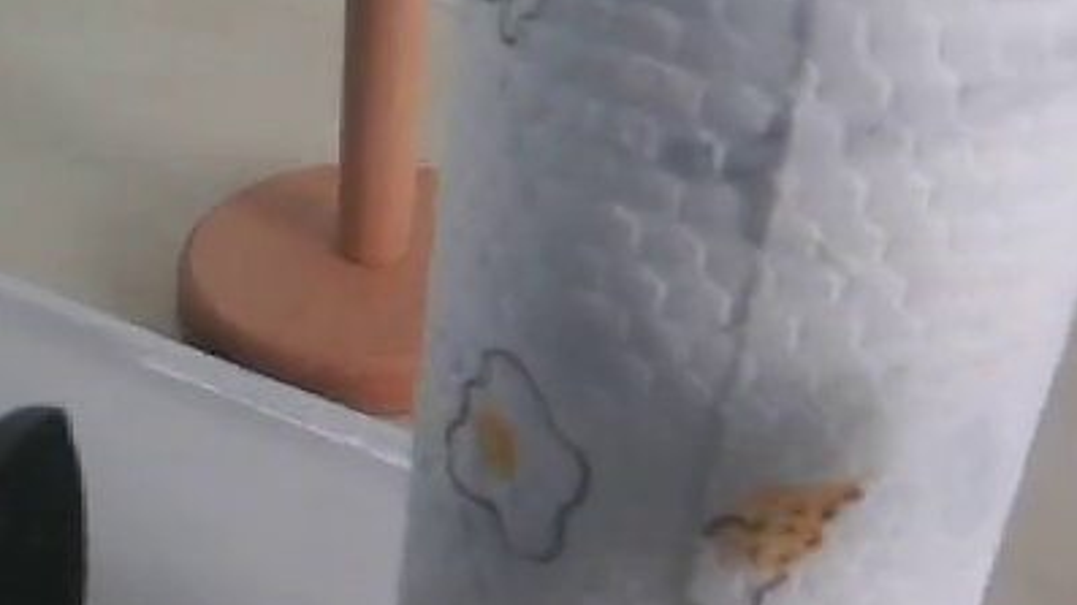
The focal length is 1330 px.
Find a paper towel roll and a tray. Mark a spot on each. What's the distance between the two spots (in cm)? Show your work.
Paper towel roll: pixel (820, 9), depth ≈ 12.0 cm
Tray: pixel (248, 503), depth ≈ 37.2 cm
Offset in the image plane ≈ 16.7 cm
Depth offset = 37.2 - 12.0 = 25.2 cm
Straight-line distance = √(offset in the image plane² + depth offset²) = √(16.7² + 25.2²) = 30.2 cm
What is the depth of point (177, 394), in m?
0.408
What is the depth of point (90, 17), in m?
0.647
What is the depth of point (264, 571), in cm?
35.1
